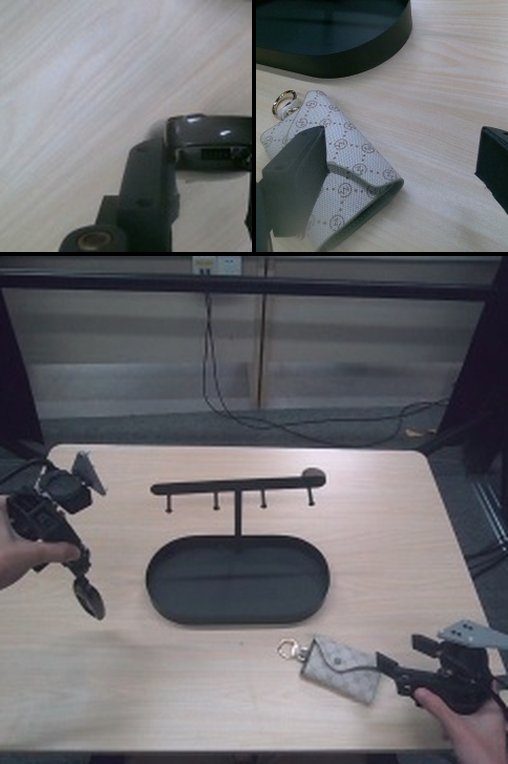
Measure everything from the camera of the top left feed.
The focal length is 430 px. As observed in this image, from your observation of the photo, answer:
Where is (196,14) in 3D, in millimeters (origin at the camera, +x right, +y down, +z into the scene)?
(44, -69, 265)

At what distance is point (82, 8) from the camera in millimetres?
273

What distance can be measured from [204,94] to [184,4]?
0.187 ft

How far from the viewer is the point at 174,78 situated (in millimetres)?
272

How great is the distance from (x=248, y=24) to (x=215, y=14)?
0.85 inches

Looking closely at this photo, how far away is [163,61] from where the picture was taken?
0.891ft

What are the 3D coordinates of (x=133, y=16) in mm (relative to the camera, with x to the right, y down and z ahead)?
(6, -68, 270)

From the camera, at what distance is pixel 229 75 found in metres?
0.268

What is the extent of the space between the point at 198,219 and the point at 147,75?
102 millimetres

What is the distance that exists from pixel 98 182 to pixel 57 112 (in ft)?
0.176

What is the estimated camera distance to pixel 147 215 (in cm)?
7.5

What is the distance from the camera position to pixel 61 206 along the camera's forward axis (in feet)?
0.961

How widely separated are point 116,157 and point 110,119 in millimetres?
25

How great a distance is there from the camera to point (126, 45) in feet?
0.896

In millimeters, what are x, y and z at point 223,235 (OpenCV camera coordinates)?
(67, 75, 281)

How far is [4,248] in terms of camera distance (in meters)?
0.302

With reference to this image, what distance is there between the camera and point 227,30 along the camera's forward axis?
10.39 inches

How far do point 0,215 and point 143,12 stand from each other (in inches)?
6.58
